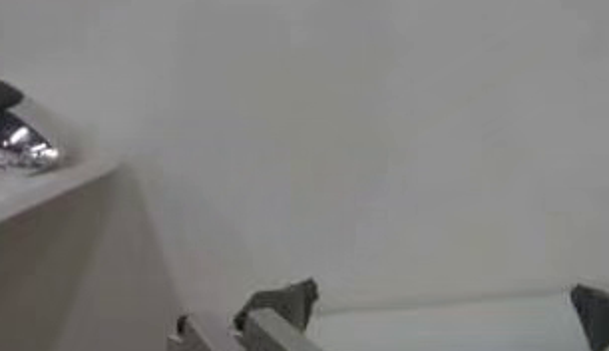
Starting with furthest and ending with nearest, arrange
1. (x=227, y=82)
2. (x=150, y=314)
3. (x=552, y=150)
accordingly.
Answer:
(x=150, y=314)
(x=227, y=82)
(x=552, y=150)

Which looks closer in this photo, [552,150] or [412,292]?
[552,150]

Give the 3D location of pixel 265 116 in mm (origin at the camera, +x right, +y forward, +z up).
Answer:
(-38, 712, 63)

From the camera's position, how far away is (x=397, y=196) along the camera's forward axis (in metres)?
0.701

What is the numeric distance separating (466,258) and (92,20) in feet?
1.547

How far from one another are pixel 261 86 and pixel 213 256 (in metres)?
0.201

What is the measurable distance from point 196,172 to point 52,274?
0.217 metres

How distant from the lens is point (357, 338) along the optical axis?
67.6 cm

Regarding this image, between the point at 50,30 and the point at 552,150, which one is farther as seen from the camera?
the point at 50,30

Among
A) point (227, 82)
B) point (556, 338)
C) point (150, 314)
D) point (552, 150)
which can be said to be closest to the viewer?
point (556, 338)

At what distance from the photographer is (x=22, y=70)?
0.764 metres

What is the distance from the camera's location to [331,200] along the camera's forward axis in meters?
0.720

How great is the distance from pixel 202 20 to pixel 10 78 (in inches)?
8.92

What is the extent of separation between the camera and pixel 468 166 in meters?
0.674

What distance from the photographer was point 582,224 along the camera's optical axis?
26.03 inches

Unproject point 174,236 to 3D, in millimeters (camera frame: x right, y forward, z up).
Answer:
(-141, 774, -66)

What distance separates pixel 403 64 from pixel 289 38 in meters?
0.121

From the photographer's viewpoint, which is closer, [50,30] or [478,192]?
[478,192]

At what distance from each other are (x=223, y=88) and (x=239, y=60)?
0.035 m

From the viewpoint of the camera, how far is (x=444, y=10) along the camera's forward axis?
25.15 inches

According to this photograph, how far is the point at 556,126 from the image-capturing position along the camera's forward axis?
0.642 m

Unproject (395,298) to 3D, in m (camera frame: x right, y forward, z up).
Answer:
(0.103, 0.730, -0.135)

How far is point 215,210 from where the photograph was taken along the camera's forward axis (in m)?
0.754
